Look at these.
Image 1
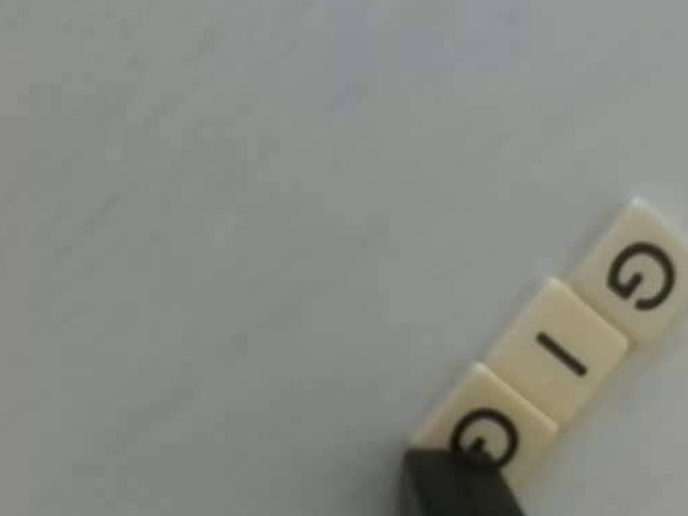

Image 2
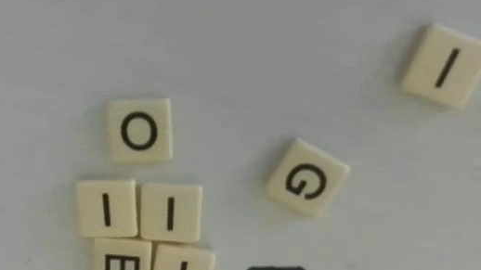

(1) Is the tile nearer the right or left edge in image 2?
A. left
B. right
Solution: B
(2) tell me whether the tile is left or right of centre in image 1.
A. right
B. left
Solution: A
